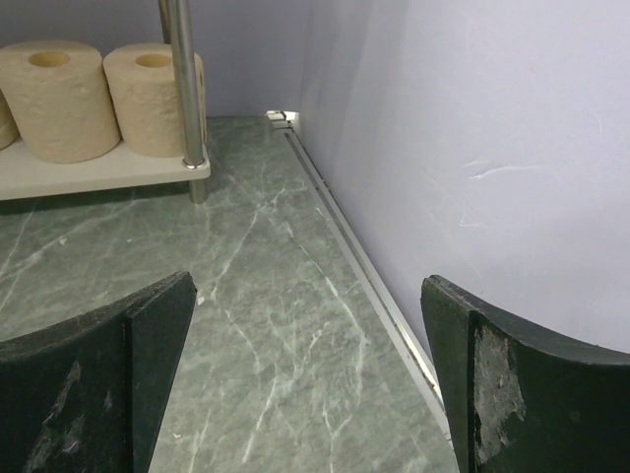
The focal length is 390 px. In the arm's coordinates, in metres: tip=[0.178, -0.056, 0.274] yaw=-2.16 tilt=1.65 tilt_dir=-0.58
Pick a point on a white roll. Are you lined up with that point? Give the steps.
White roll: at (53, 84)
Spot straight below the gripper: (280, 462)
Gap right in the image: about -0.279 m
Gap up in the image: about 0.310 m
Image right, in the arm's axes = (cos(yaw), sin(yaw)) = (cos(-2.16), sin(-2.16)) = (-0.556, -0.831)
Image up, in the arm's axes = (-sin(yaw), cos(yaw)) = (0.831, -0.556)
Move = gap right * image right + gap up * image up = -0.279 * (-0.556, -0.831) + 0.310 * (0.831, -0.556) = (0.413, 0.059) m
New position = tip + move = (0.178, -0.056) + (0.413, 0.059) = (0.591, 0.003) m
Length of the move = sqrt(0.413^2 + 0.059^2) = 0.417 m
Lined up (within 0.02 m)? 0.417 >= 0.02, so no
